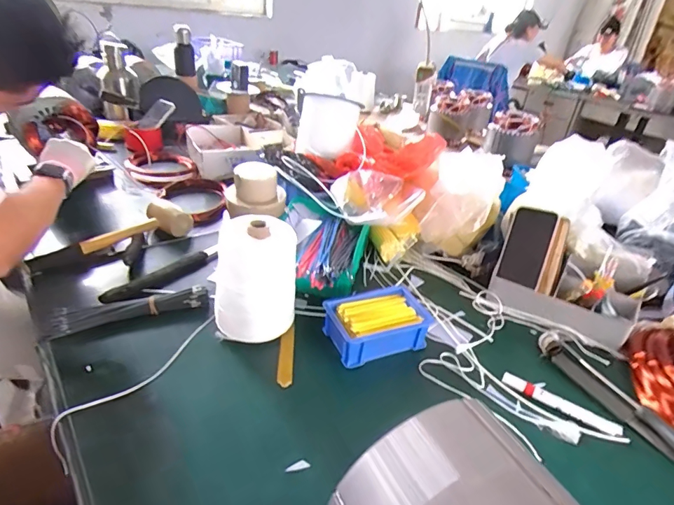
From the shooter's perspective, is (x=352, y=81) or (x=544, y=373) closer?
(x=544, y=373)

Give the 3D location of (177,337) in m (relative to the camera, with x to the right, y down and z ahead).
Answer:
(-0.231, 0.124, 0.612)

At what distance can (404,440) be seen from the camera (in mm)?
286

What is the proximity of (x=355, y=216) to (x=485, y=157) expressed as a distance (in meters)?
0.286

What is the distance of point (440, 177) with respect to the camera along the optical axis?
0.799m

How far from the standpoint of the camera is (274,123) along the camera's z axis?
134.9 cm

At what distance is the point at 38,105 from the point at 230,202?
18.27 inches

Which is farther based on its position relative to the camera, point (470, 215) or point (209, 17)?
point (209, 17)

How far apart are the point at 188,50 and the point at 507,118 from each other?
1.028 metres

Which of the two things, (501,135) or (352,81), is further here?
(352,81)

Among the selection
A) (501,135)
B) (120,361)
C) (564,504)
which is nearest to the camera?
(564,504)

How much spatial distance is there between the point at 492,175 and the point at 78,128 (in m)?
0.871

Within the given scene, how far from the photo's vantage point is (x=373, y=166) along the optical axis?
2.779ft

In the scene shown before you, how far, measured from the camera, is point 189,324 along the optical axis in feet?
2.067

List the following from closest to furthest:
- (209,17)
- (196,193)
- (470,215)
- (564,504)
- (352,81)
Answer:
(564,504) → (470,215) → (196,193) → (352,81) → (209,17)

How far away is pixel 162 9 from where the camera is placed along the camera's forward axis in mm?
2002

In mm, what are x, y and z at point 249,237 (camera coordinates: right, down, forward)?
(-118, -20, 565)

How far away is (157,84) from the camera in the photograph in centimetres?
123.1

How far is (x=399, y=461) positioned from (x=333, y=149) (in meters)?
0.844

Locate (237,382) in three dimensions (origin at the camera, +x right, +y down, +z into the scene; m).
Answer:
(-0.132, 0.173, 0.560)

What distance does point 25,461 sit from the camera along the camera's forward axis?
31.09 inches

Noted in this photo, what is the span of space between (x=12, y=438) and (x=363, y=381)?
66.6 cm

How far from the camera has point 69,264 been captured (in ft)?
2.410
